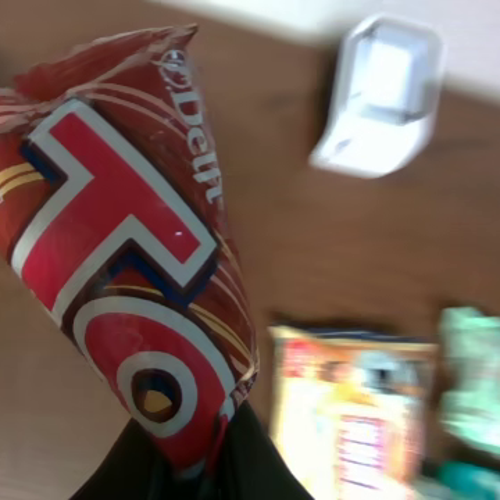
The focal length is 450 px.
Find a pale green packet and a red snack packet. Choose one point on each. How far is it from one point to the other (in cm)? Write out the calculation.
Pale green packet: at (484, 339), depth ≈ 40.9 cm
Red snack packet: at (70, 157), depth ≈ 7.0 cm
Difference in the image plane ≈ 30.6 cm
Depth difference = 40.9 - 7.0 = 33.9 cm
Straight-line distance = √(difference in the image plane² + depth difference²) = √(30.6² + 33.9²) = 45.7 cm
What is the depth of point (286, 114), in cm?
48.6
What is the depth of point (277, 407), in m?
0.368
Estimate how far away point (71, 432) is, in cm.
34.7
